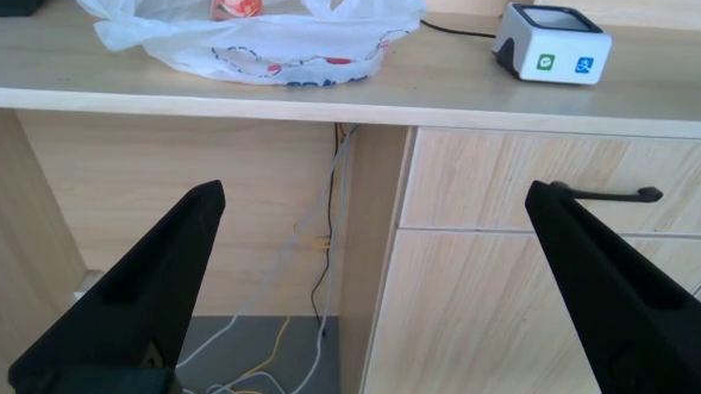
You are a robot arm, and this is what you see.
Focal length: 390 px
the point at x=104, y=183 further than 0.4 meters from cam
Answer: yes
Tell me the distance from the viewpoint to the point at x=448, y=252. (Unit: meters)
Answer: 0.491 meters
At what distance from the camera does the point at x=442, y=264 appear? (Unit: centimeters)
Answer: 50.3 centimeters
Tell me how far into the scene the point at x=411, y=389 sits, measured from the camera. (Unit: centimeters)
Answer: 67.3 centimeters
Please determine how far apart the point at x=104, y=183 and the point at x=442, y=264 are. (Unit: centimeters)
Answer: 86.9 centimeters
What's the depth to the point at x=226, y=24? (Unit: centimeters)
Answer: 35.8 centimeters
